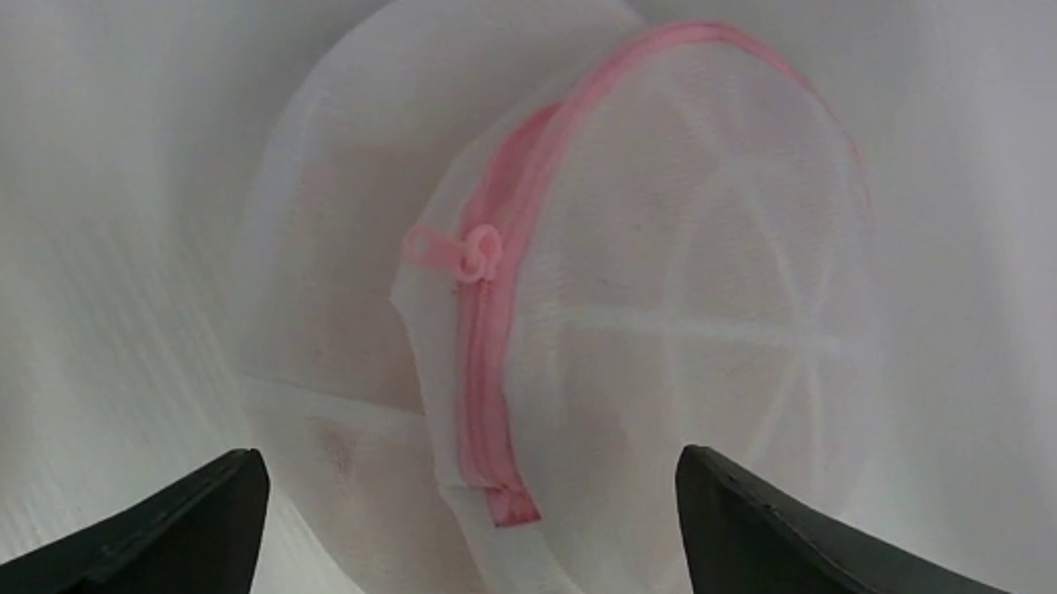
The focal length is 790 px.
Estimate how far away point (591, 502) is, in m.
0.163
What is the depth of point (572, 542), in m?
0.164
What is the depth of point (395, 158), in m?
0.226
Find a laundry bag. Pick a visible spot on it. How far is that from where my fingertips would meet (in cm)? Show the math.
Where the fingertips would meet: at (467, 468), depth ≈ 14.9 cm
Laundry bag: at (490, 350), depth ≈ 15.3 cm
Forward = object depth - fingertip depth = 15.3 - 14.9 = 0.4 cm
Right of the fingertips ≈ 0.4 cm
Down from the fingertips ≈ -2.2 cm
Distance = √(forward² + right² + down²) = √(0.4² + 0.4² + (-2.2)²) = 2.3 cm
